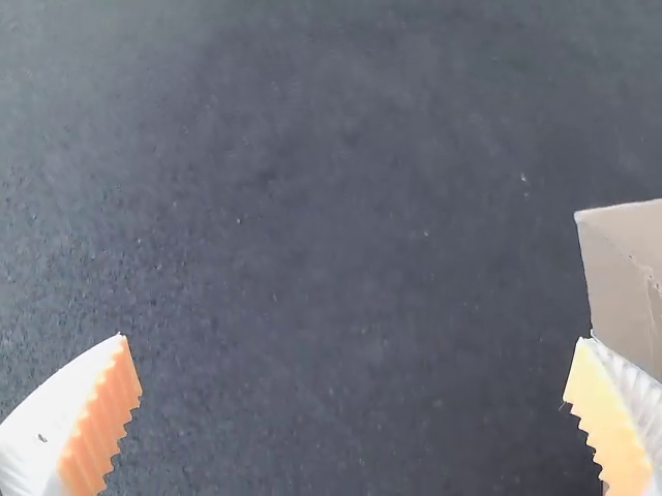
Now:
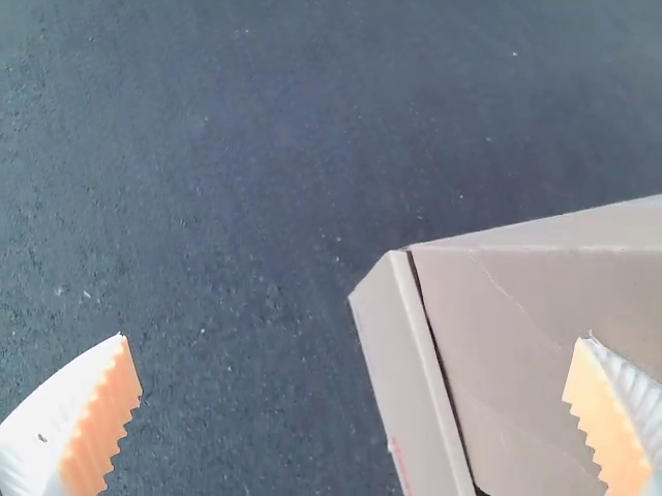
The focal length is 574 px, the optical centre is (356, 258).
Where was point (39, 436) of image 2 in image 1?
on the gripper
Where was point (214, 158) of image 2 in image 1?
[396, 393]
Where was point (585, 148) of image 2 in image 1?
out of view
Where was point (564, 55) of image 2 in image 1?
out of view
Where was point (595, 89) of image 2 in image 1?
out of view
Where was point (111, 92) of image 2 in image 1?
[272, 298]
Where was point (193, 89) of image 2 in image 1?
[370, 307]
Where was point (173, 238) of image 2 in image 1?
[351, 476]
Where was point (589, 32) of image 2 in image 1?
out of view
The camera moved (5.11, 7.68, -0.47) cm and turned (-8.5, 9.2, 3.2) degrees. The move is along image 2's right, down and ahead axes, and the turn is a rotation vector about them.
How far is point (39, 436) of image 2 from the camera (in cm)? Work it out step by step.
In image 1: it moves with the camera, so can't triangulate
Depth ≈ 8.5 cm
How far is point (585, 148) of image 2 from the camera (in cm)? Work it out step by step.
In image 1: out of view, so can't triangulate
Depth ≈ 33.2 cm
